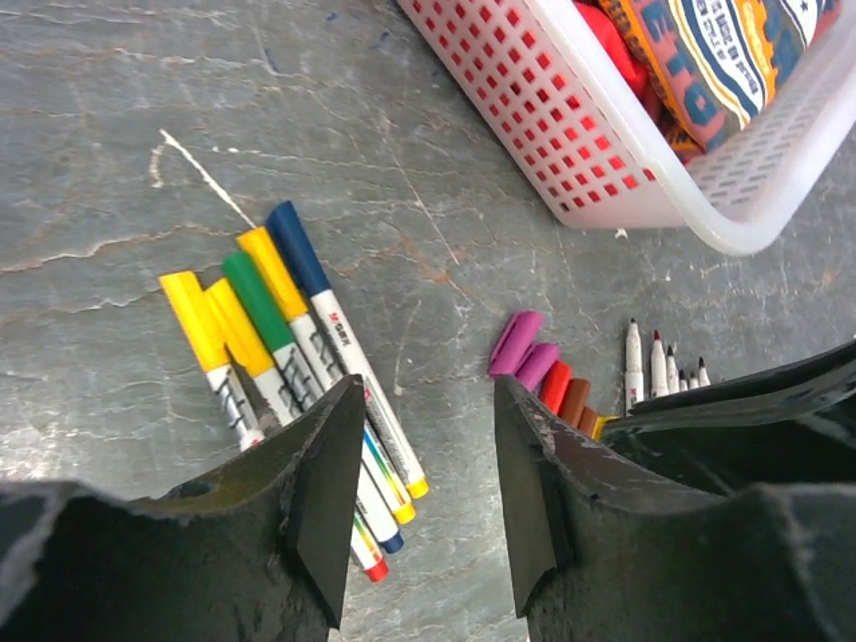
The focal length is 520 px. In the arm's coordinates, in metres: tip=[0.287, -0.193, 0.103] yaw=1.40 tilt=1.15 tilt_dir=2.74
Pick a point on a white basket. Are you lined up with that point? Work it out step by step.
White basket: pixel (527, 59)
Going straight down, the gripper lands at: (335, 403)
Offset right in the picture ≈ 0.055 m
Offset up in the picture ≈ 0.140 m
Picture right, in the arm's axes = (cos(yaw), sin(yaw)) = (cos(1.40), sin(1.40)) = (0.170, 0.985)
Picture up, in the arm's axes = (-sin(yaw), cos(yaw)) = (-0.985, 0.170)
Move = offset right × picture right + offset up × picture up = 0.055 × (0.170, 0.985) + 0.140 × (-0.985, 0.170) = (-0.129, 0.078) m
New position = tip + move = (0.287, -0.193) + (-0.129, 0.078) = (0.158, -0.115) m
Distance to move = √((-0.129)² + 0.078²) = 0.151 m
Lined up (within 0.02 m)? 0.151 ≥ 0.02, so no
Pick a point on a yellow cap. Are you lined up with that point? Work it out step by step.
Yellow cap: pixel (254, 241)
Going straight down, the gripper lands at: (335, 403)
Offset right in the picture ≈ -0.039 m
Offset up in the picture ≈ 0.064 m
Picture right, in the arm's axes = (cos(yaw), sin(yaw)) = (cos(1.40), sin(1.40)) = (0.170, 0.985)
Picture up, in the arm's axes = (-sin(yaw), cos(yaw)) = (-0.985, 0.170)
Move = offset right × picture right + offset up × picture up = -0.039 × (0.170, 0.985) + 0.064 × (-0.985, 0.170) = (-0.070, -0.028) m
New position = tip + move = (0.287, -0.193) + (-0.070, -0.028) = (0.217, -0.221) m
Distance to move = √((-0.070)² + (-0.028)²) = 0.075 m
Lined up (within 0.02 m)? 0.075 ≥ 0.02, so no
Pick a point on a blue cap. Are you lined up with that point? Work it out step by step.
Blue cap: pixel (289, 237)
Going straight down, the gripper lands at: (335, 403)
Offset right in the picture ≈ -0.026 m
Offset up in the picture ≈ 0.069 m
Picture right, in the arm's axes = (cos(yaw), sin(yaw)) = (cos(1.40), sin(1.40)) = (0.170, 0.985)
Picture up, in the arm's axes = (-sin(yaw), cos(yaw)) = (-0.985, 0.170)
Move = offset right × picture right + offset up × picture up = -0.026 × (0.170, 0.985) + 0.069 × (-0.985, 0.170) = (-0.072, -0.014) m
New position = tip + move = (0.287, -0.193) + (-0.072, -0.014) = (0.215, -0.207) m
Distance to move = √((-0.072)² + (-0.014)²) = 0.073 m
Lined up (within 0.02 m)? 0.073 ≥ 0.02, so no
